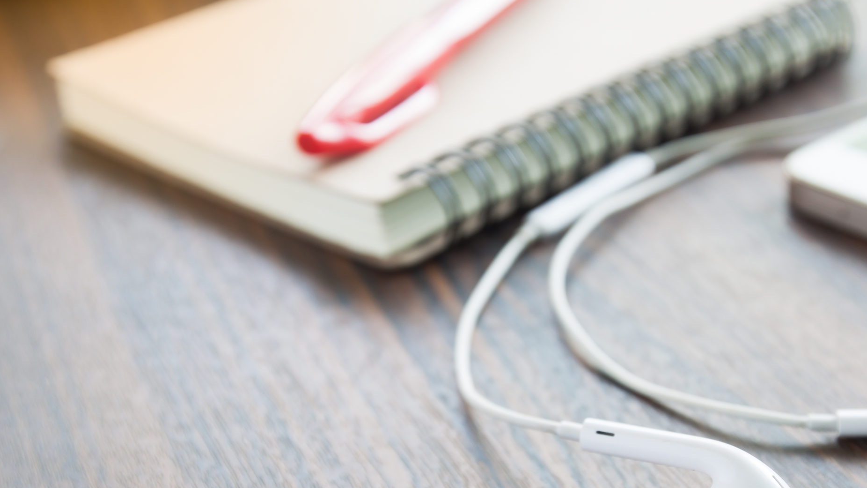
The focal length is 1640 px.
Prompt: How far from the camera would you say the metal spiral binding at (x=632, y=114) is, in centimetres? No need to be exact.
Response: 33 centimetres

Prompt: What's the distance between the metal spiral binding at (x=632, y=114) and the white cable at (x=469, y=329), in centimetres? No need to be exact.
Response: 7 centimetres

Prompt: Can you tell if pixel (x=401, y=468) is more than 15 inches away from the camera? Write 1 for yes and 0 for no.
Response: 0

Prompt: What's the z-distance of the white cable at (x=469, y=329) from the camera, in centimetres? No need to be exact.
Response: 29 centimetres

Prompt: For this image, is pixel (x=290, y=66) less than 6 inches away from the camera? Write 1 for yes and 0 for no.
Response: 0

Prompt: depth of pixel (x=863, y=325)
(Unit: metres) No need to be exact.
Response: 0.28 metres

